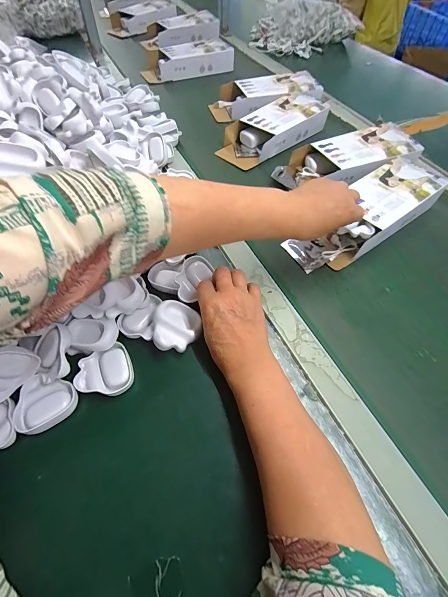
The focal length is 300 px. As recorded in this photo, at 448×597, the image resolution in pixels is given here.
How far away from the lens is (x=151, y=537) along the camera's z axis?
27.6 centimetres

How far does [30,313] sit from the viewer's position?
232 mm

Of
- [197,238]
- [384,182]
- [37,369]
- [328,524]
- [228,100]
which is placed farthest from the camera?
[228,100]

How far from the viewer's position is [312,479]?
24.1 cm

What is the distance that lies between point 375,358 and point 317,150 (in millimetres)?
382

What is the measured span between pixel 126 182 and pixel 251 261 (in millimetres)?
239

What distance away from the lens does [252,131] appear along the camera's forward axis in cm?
61.2

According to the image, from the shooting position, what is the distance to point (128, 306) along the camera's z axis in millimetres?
369

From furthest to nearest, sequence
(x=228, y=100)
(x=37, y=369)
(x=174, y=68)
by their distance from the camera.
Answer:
1. (x=174, y=68)
2. (x=228, y=100)
3. (x=37, y=369)

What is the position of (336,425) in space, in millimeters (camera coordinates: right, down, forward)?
(120, 137, 326)

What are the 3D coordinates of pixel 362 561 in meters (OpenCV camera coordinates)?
(0.093, 0.177, 0.205)

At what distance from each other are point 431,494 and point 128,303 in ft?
1.228

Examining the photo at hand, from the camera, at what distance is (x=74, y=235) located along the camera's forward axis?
22.7 cm

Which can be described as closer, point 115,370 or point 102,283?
point 102,283

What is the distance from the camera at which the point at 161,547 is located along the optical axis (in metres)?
0.272

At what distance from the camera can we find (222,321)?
337mm

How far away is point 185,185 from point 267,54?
0.902m

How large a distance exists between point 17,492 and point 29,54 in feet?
2.186

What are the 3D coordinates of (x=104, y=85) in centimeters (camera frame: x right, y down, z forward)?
(-26.2, -46.7, 66.5)

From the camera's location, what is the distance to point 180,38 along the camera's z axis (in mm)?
935

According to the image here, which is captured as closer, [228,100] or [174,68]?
[228,100]

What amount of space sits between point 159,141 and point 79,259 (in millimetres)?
420

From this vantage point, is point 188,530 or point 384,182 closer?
point 188,530
